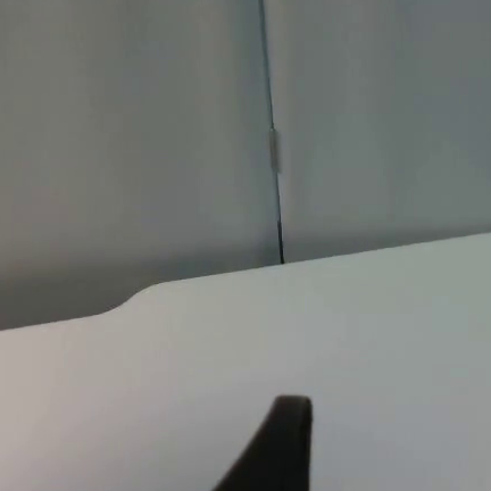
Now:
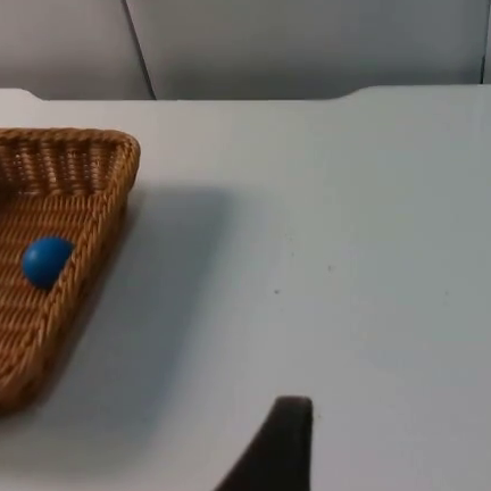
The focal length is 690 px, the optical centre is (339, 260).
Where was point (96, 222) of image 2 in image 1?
out of view
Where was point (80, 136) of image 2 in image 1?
out of view
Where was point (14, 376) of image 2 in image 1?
out of view
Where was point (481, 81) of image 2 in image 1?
[281, 255]
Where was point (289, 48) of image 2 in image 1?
[38, 251]
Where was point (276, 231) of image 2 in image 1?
out of view
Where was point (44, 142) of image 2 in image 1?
out of view
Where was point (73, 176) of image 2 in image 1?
out of view
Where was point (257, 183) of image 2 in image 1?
[14, 475]
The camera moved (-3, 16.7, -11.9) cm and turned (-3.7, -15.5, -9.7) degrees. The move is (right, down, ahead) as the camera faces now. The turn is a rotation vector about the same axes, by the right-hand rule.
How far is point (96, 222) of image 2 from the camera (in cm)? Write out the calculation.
Same point in image 1: out of view, so can't triangulate
Depth by eye ~ 56.2 cm
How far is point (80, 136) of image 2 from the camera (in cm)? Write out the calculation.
Same point in image 1: out of view, so can't triangulate
Depth by eye ~ 63.3 cm
